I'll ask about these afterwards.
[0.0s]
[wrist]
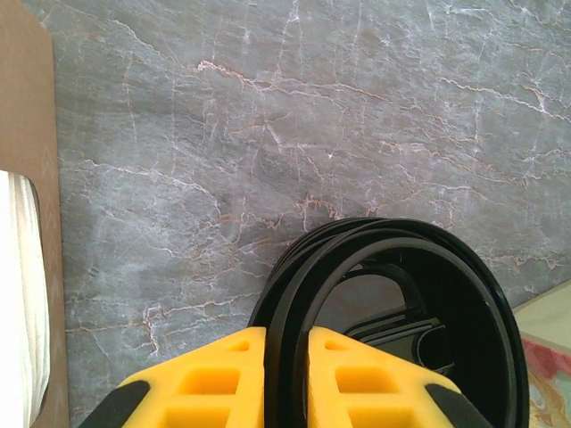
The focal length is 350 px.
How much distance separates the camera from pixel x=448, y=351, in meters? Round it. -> 0.13 metres
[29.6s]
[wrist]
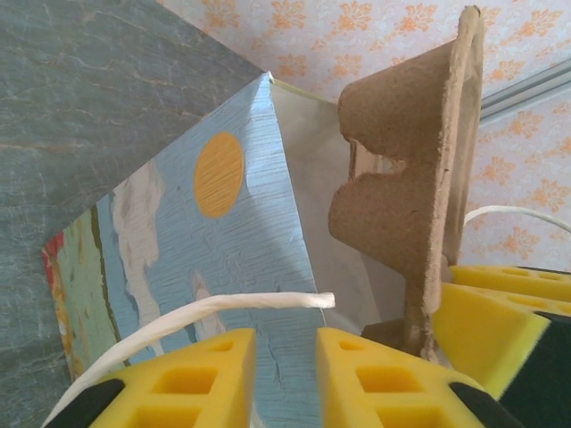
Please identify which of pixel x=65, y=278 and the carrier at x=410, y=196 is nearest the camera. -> the carrier at x=410, y=196
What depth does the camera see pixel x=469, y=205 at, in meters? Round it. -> 0.68 metres
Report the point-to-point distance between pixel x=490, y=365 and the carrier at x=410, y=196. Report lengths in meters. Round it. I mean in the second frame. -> 0.06 metres
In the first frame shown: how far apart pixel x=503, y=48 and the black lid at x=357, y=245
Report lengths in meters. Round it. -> 0.18 metres
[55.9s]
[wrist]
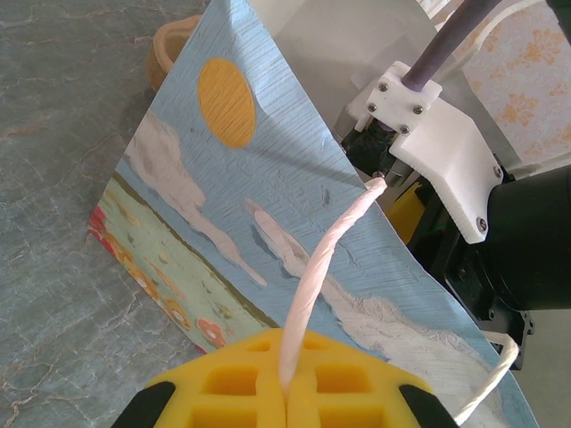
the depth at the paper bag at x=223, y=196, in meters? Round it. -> 0.15 metres
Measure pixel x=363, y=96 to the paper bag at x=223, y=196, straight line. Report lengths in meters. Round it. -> 0.07 metres
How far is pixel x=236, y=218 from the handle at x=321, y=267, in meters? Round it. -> 0.09 metres
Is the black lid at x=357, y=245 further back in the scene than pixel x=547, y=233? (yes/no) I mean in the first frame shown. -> no
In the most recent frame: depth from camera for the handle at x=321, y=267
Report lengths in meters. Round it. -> 0.08 metres
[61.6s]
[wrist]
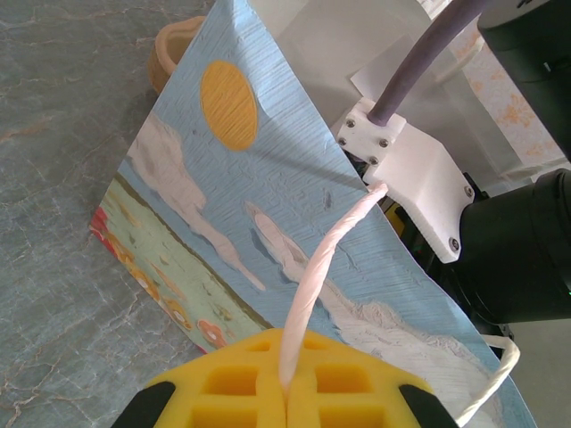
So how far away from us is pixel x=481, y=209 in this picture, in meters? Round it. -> 0.16 metres
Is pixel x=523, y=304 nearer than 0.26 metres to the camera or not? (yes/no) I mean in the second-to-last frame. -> yes
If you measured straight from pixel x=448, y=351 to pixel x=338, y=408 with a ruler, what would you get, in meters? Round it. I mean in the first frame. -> 0.09 metres
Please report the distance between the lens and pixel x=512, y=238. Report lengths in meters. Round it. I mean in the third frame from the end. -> 0.62 metres
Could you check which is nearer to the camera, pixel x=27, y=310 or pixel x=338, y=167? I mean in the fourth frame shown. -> pixel x=338, y=167
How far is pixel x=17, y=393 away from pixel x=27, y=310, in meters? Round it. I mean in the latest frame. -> 0.06 metres
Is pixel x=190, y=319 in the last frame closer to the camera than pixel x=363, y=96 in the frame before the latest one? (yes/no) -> no
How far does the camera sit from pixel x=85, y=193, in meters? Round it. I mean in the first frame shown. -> 0.15 metres
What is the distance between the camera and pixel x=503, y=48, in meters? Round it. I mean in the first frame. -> 0.20 metres
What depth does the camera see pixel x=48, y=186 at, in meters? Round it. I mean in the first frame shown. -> 0.14 metres
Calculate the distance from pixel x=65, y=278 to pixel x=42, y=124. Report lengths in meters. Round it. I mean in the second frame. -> 0.15 metres
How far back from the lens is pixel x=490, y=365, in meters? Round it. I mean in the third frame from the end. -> 0.11 metres
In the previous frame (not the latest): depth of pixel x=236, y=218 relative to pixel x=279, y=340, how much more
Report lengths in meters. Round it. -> 0.08 metres
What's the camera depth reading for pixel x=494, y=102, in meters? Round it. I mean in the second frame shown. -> 0.66 metres
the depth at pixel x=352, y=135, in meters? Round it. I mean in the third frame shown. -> 0.15 metres
